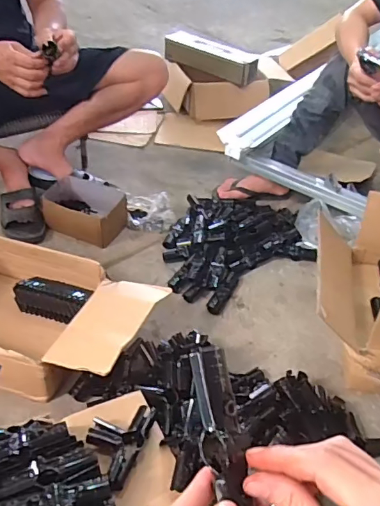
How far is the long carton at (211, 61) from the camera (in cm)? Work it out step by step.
Opposite edges: (164, 42), (256, 73)
Actual size ≈ 36.8 cm
Size in the image = √((256 - 164)² + (73 - 42)²) = 97 px
Focal length ≈ 470 px
Depth = focal length × actual size / size in the image = 470 × 36.8 / 97 = 178.3 cm
